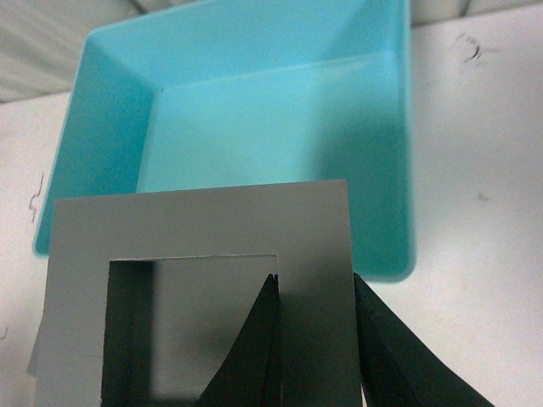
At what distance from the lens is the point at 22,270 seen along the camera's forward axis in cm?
45.8

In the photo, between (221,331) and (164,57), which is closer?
(221,331)

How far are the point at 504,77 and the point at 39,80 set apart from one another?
583mm

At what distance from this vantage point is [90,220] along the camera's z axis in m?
0.10

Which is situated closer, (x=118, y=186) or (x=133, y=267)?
(x=133, y=267)

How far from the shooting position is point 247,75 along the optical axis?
1.284 ft

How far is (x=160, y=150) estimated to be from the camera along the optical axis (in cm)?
41.2

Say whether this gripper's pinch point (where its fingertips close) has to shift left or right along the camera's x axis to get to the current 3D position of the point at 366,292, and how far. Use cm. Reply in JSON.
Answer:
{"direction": "right", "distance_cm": 1.7}

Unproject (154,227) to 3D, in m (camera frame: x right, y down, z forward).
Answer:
(-0.034, 0.006, 0.097)

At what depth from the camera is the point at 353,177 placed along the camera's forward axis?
316 mm

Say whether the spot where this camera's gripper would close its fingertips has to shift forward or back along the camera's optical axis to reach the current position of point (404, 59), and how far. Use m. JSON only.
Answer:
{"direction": "forward", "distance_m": 0.124}

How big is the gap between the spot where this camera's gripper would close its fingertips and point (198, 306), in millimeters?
32

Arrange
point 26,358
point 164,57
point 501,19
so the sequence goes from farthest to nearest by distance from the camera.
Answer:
point 26,358 → point 164,57 → point 501,19

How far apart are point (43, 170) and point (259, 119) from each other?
348mm

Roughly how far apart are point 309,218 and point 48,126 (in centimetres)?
56.5

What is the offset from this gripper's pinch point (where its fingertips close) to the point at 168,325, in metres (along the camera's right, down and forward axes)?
(-0.040, 0.014, 0.005)

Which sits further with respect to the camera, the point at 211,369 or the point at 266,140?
the point at 266,140

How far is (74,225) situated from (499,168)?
0.31 m

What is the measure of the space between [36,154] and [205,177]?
12.49 inches

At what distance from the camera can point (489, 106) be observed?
0.958 ft

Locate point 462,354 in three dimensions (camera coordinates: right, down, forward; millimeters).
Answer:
(147, 114, 258)

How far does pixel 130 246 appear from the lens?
0.317ft

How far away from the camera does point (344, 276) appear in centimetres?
8.7

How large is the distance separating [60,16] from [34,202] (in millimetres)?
271

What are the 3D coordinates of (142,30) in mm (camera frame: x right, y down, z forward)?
(-130, -179, 337)

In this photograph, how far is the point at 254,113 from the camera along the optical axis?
1.231ft

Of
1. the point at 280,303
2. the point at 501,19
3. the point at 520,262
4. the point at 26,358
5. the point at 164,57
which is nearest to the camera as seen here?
the point at 280,303
